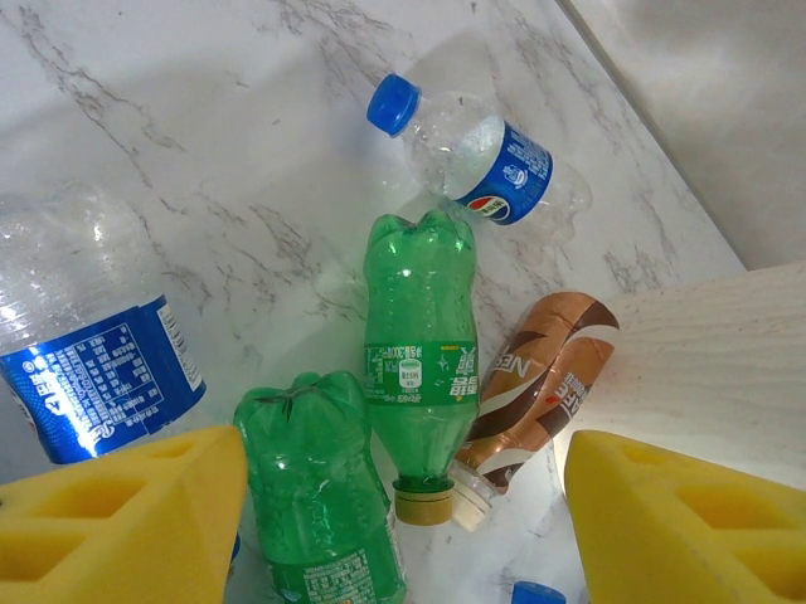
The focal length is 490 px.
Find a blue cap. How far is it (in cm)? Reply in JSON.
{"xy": [396, 100], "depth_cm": 27.3}
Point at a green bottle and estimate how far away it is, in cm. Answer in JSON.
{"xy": [421, 346], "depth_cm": 23.7}
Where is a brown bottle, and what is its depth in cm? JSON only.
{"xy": [547, 368], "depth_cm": 29.9}
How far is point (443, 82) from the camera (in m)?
0.342
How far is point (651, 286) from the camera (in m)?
0.476
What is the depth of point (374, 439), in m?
0.281
